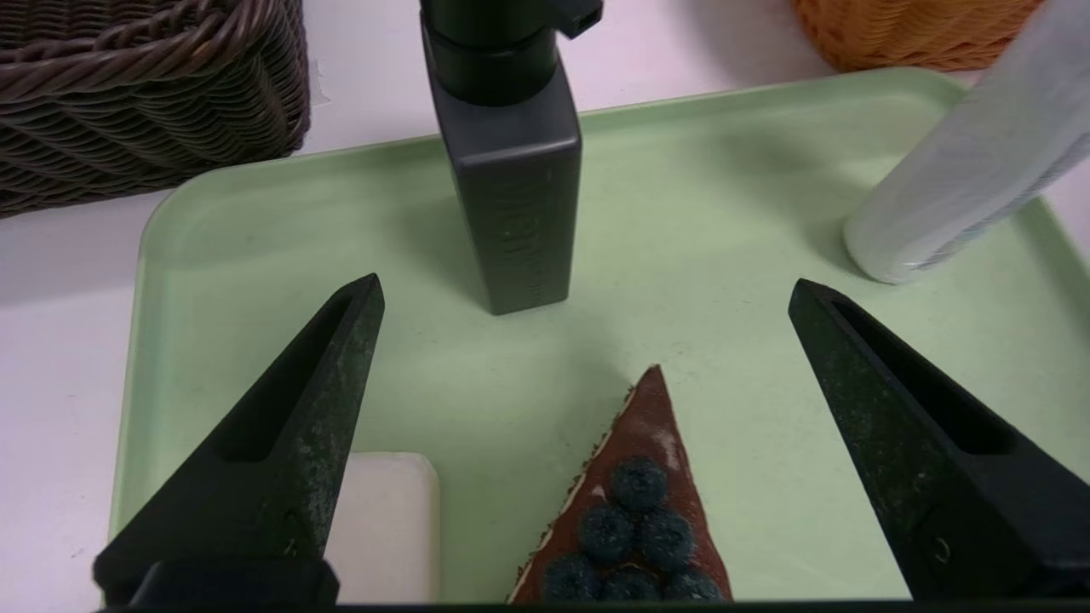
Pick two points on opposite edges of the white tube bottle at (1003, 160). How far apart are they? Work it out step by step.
True size ≈ 3.6 cm
Opposite edges: (950, 111), (1037, 191)
Apparent size = sqrt((1037 - 950)^2 + (191 - 111)^2) = 118 px
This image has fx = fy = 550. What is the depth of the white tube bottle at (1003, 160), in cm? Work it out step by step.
Depth = focal length * true size / apparent size = 550 * 3.6 / 118 = 16.8 cm
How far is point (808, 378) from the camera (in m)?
0.21
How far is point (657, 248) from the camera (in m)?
0.24
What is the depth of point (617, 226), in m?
0.24
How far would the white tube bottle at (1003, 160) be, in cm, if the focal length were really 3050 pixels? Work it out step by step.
Depth = focal length * true size / apparent size = 3050 * 3.6 / 118 = 93.1 cm
